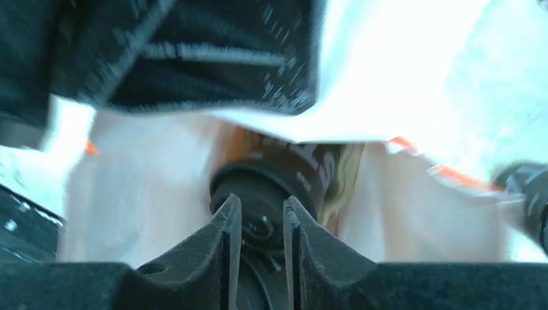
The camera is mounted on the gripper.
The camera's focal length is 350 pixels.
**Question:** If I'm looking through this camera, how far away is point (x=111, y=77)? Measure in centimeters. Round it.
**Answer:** approx. 8 cm

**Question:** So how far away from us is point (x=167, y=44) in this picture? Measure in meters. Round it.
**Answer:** approx. 0.08 m

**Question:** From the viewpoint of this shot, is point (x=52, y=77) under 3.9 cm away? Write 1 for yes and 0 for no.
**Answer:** 0

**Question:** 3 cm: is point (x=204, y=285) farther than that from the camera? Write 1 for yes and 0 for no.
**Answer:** 1

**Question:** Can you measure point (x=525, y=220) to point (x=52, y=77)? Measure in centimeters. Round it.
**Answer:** approx. 35 cm

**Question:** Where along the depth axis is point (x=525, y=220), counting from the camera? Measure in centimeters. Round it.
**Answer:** approx. 29 cm

